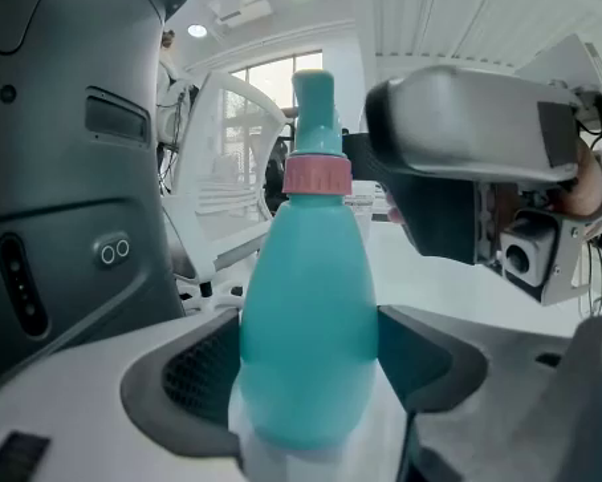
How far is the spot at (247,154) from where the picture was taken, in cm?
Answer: About 64.0 centimetres.
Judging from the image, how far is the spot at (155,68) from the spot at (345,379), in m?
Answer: About 0.456 metres.
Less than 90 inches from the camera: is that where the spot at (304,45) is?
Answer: No.
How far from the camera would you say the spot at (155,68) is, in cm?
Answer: About 22.0 centimetres.
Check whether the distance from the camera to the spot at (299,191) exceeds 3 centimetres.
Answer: Yes.
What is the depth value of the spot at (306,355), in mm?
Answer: About 69 millimetres.
